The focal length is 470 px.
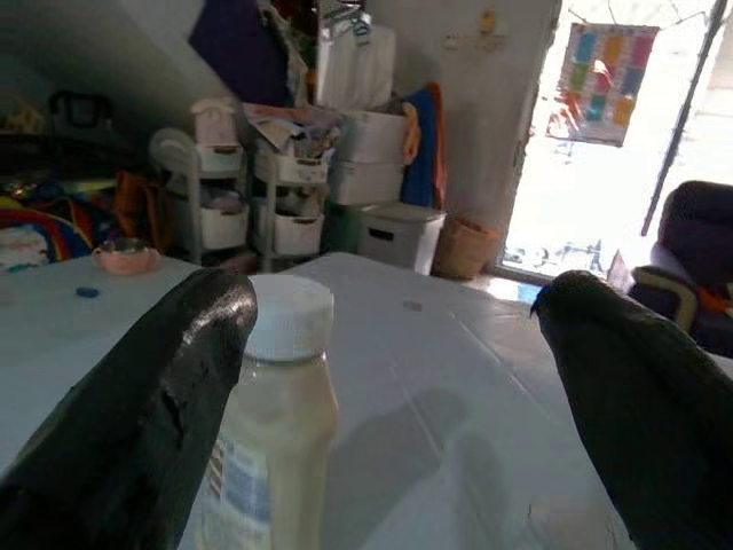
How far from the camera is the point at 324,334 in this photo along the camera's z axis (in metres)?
0.157

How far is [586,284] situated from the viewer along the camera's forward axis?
0.090 meters

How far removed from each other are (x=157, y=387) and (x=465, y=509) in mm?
250

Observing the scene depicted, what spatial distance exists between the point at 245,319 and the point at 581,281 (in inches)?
2.65

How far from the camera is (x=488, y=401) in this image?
374 millimetres

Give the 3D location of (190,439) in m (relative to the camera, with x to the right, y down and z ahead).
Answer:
(-0.026, 0.025, 0.068)

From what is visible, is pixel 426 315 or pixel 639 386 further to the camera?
pixel 426 315

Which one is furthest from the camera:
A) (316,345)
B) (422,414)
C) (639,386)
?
(422,414)

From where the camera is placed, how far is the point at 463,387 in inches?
15.33

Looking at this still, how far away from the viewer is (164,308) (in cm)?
8.0

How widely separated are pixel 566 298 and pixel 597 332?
13 millimetres

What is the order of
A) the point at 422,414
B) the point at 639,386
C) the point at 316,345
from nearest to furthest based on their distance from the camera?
the point at 639,386 → the point at 316,345 → the point at 422,414

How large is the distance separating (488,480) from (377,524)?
0.269 ft

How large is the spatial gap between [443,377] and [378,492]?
151mm

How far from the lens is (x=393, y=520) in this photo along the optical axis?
0.818 ft

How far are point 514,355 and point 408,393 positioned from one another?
0.476ft

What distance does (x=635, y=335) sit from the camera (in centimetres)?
7.3

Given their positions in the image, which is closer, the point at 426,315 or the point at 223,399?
the point at 223,399

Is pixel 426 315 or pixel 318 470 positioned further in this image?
pixel 426 315

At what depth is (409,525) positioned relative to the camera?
248 mm

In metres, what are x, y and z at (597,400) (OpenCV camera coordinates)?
(0.039, 0.022, 0.079)

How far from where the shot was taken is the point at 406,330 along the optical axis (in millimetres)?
483

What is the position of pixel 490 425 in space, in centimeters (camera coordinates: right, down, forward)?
(9.2, 11.6, 34.3)
